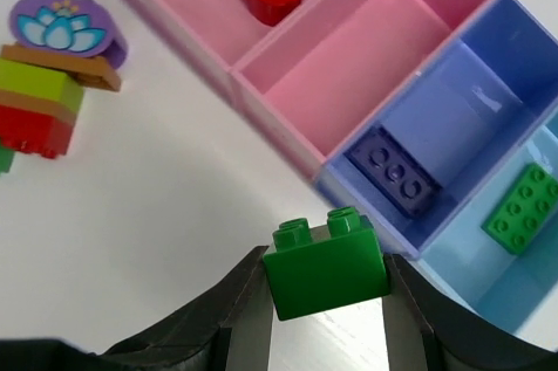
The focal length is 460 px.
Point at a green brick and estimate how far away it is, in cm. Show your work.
Location: (516, 222)
Opposite edges: (499, 243), (549, 175)
Size in the image = √((549 - 499)² + (243 - 175)²) = 84 px
True size ≈ 6.5 cm
Distance = focal length × true size / size in the image = 460 × 6.5 / 84 = 35.6 cm
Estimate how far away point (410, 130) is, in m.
0.340
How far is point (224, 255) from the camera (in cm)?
31.6
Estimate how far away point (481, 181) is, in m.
0.274
